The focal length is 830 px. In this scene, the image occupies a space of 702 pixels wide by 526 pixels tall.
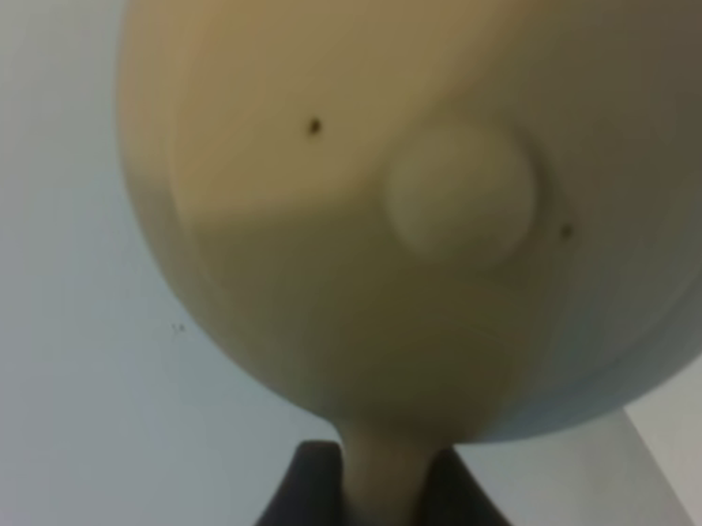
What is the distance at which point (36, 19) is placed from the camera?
21.8 cm

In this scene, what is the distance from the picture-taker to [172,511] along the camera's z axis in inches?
10.43

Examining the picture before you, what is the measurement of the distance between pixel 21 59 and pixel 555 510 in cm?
24.9

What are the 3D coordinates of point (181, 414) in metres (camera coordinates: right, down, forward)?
(-0.052, 0.047, 0.259)

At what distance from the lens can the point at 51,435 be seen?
25.1cm

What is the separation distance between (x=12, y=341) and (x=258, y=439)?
0.079 metres

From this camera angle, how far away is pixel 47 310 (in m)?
0.242

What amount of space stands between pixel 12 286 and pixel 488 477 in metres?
0.184

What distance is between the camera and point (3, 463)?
0.249m

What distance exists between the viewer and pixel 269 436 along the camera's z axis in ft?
0.866

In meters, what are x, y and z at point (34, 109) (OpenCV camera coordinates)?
(-0.085, -0.041, 0.225)

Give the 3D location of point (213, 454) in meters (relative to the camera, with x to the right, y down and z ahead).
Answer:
(-0.043, 0.060, 0.263)

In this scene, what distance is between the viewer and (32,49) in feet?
0.722

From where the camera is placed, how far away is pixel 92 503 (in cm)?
25.8

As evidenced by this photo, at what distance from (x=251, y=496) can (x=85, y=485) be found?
5.1 cm

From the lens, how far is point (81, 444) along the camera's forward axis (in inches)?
9.98
